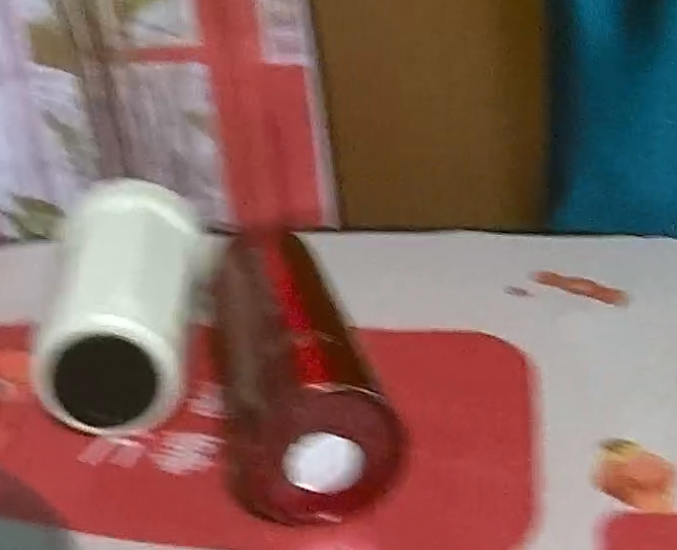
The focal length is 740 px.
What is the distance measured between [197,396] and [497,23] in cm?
35.6

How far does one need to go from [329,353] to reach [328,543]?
2.73 inches

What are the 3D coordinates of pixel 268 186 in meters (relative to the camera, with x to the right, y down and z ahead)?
(-0.070, -0.092, 0.756)

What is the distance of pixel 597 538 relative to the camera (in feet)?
0.804

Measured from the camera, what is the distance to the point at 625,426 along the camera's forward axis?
30.5 centimetres

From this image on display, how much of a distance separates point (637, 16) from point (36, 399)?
0.422 m

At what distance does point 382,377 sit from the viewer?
35.4cm

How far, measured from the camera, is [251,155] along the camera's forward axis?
74.3cm

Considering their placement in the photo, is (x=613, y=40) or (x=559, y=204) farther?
(x=559, y=204)

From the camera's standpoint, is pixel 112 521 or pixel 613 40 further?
pixel 613 40

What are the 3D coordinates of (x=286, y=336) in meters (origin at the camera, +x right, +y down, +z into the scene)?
(-0.021, 0.024, 0.290)

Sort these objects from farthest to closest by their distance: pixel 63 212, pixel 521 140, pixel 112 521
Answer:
pixel 63 212
pixel 521 140
pixel 112 521

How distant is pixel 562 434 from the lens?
0.994 feet

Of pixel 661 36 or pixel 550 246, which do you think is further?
pixel 550 246

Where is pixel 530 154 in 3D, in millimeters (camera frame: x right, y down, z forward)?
(145, -94, 539)

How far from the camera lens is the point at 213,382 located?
0.350m

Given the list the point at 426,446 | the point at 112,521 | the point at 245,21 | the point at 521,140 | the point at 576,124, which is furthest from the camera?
the point at 245,21

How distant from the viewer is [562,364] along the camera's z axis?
352 millimetres

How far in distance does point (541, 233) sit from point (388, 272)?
5.27 inches

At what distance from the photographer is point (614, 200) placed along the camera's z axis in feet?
1.636

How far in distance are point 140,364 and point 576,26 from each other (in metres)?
0.340

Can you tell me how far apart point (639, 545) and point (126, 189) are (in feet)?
1.003

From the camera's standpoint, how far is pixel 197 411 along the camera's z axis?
1.103 ft
